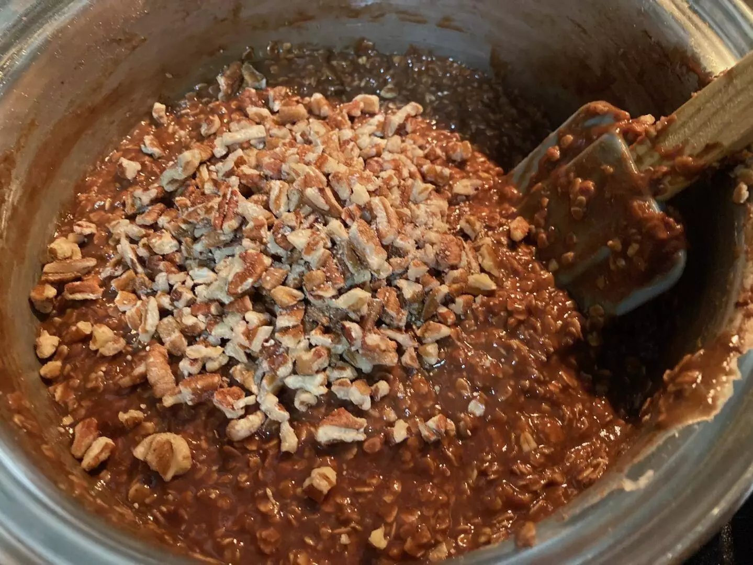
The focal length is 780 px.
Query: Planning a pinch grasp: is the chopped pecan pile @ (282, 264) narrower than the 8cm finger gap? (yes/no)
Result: No.
